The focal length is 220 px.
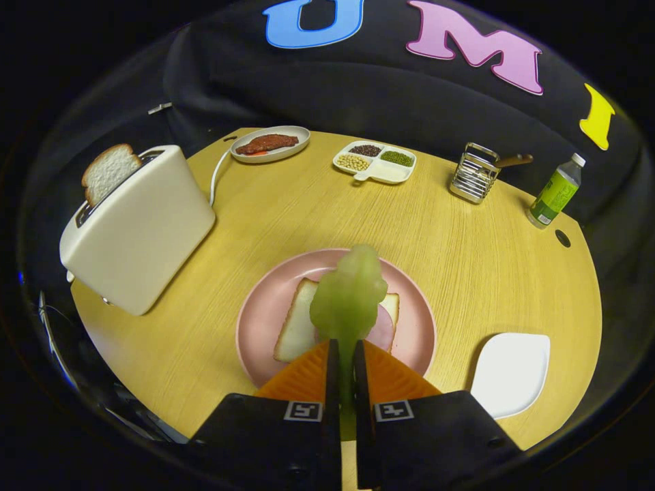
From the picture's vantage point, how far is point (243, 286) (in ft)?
0.882

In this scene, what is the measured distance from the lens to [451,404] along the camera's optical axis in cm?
5.3

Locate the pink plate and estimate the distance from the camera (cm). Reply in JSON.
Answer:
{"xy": [261, 320], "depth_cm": 22.2}

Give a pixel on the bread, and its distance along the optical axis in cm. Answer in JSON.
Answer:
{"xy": [297, 331], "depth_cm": 20.8}

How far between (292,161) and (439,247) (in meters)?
0.374

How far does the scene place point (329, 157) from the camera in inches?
18.84

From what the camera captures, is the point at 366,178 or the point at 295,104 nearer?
the point at 366,178

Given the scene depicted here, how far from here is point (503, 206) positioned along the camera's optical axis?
366 millimetres

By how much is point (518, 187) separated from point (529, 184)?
4.3cm

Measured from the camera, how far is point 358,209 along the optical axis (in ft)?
1.166

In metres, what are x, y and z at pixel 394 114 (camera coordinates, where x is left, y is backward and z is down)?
(-0.167, -0.487, -0.412)

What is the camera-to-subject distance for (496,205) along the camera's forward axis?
0.366 meters

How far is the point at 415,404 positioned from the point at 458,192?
0.428m

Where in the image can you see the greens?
[348,300]

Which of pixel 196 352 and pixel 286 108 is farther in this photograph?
pixel 286 108

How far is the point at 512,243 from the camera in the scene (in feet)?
0.977

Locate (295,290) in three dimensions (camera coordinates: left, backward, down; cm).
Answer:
(3.8, -25.2, 5.9)

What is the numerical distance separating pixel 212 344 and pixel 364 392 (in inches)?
8.48

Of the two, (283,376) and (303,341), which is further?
(303,341)

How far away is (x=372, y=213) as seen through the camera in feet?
1.142
